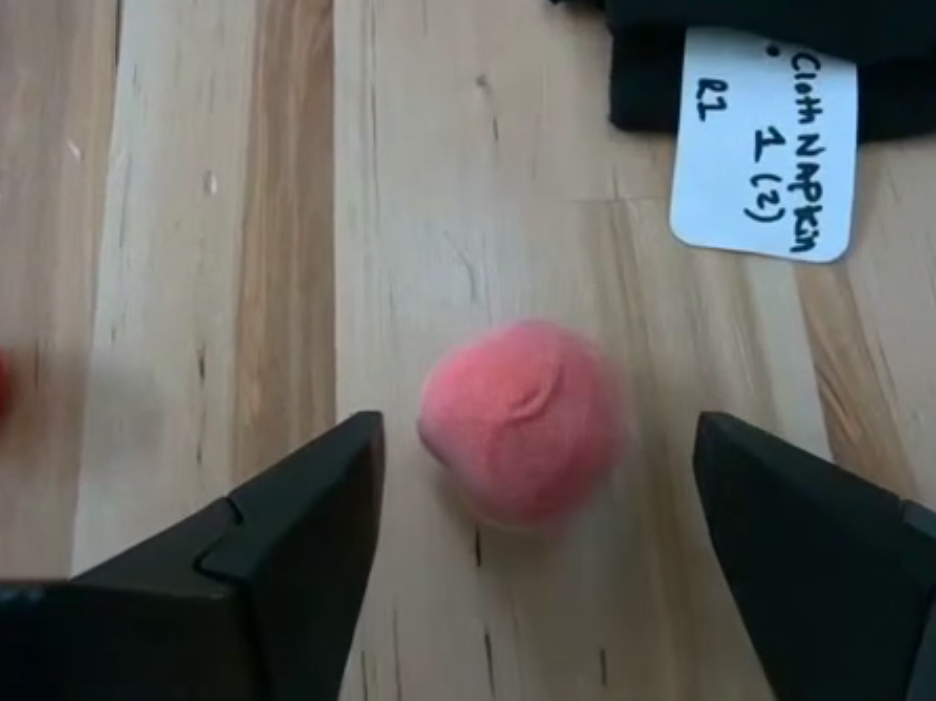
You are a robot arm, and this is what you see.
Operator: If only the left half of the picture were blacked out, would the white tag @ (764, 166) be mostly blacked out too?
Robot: no
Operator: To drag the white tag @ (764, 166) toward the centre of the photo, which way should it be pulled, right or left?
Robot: left
